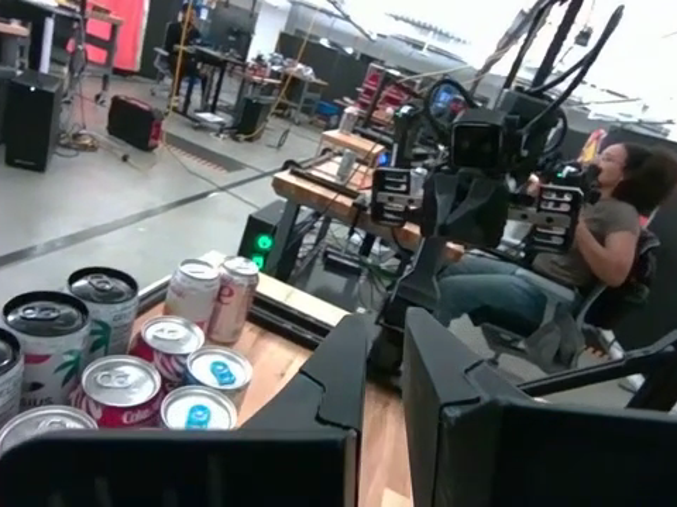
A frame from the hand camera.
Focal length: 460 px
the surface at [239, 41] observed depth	17.1 ft.
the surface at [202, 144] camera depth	17.6 ft.
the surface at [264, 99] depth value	18.5 ft.
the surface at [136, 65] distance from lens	17.3 ft.
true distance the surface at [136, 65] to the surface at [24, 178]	9.3 ft.
